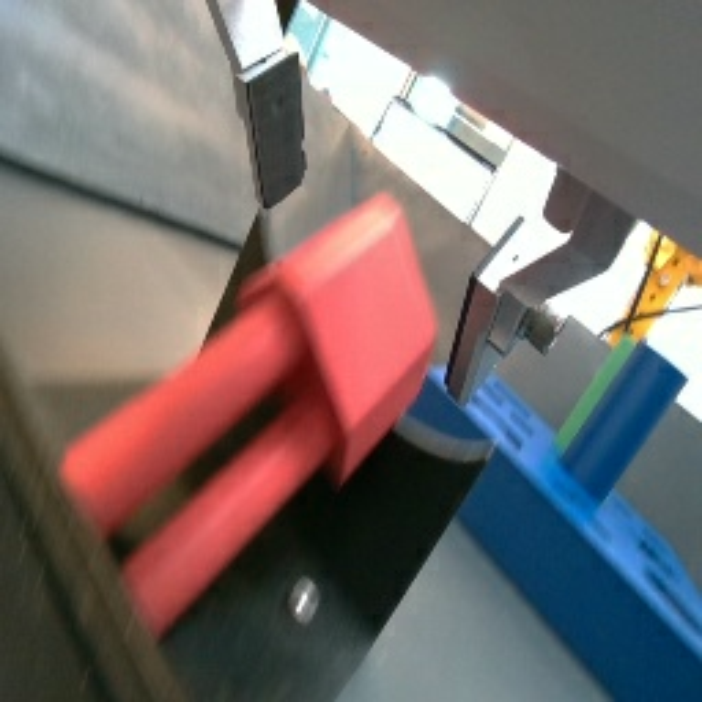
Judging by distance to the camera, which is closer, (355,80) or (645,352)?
(645,352)

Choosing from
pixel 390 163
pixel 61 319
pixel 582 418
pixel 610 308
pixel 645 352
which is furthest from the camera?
pixel 610 308

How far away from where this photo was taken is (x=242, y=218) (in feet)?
1.339

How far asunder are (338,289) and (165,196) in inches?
10.35

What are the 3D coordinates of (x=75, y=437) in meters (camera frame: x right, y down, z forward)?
(-0.085, 0.021, 0.135)

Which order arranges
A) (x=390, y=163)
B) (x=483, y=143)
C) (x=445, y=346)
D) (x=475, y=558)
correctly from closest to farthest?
(x=475, y=558), (x=445, y=346), (x=390, y=163), (x=483, y=143)

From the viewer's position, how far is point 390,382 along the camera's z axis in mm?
132

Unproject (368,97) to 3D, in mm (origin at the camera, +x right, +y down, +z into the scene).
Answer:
(181, -1343, 3006)

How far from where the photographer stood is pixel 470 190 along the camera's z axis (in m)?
2.450

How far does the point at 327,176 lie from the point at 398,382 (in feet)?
1.565

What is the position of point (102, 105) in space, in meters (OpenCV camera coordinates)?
(-0.166, -0.127, 0.292)

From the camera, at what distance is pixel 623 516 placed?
37.2 cm

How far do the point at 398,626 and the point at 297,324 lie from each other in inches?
4.69

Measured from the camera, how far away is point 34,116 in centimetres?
25.3

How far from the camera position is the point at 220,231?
380mm

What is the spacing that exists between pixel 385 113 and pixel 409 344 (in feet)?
9.112

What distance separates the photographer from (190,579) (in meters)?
0.104

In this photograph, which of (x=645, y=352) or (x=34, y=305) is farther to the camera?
(x=645, y=352)

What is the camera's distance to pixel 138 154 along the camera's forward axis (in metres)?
0.314

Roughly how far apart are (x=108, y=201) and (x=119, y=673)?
0.282 metres

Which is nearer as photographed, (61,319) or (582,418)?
(61,319)

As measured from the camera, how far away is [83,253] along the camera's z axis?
230 mm

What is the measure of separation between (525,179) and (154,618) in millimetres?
2610
